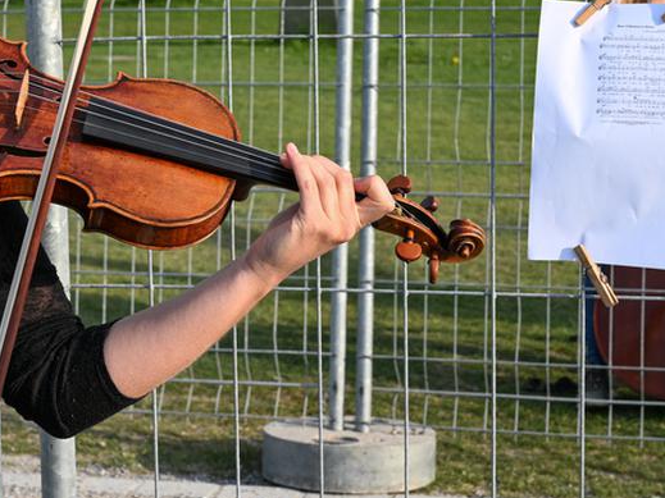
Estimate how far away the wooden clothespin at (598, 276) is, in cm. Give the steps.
Endpoints: (578, 244), (613, 308)
True size ≈ 10.6 cm
Size in the image = sqrt((613 - 578)^2 + (308 - 244)^2) = 73 px
Focal length ≈ 1610 px
Depth = focal length * true size / size in the image = 1610 * 10.6 / 73 = 233.8 cm
